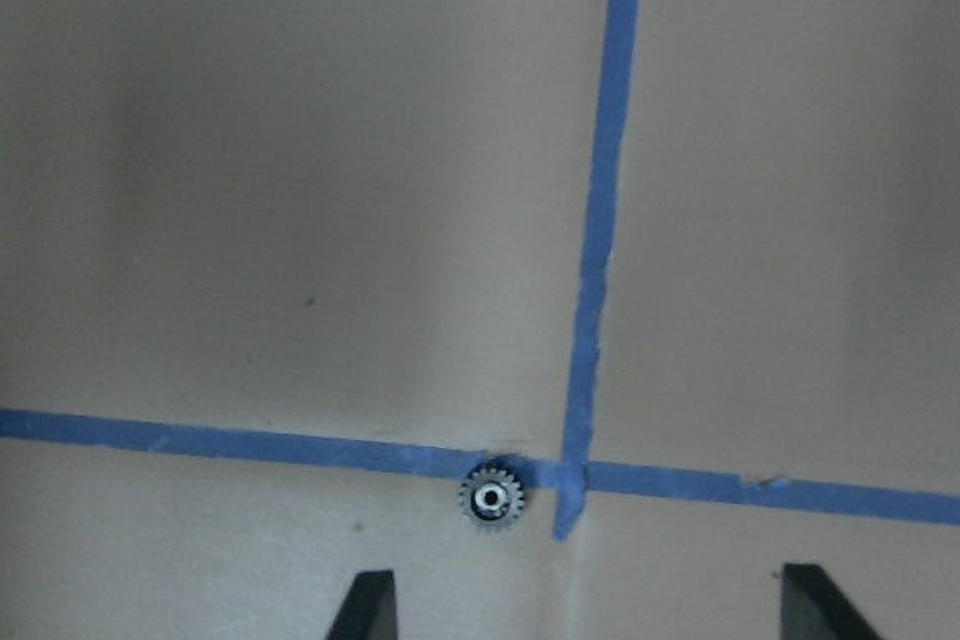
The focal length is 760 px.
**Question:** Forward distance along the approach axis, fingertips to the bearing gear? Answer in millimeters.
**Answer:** 93 mm

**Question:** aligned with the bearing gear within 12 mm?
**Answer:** no

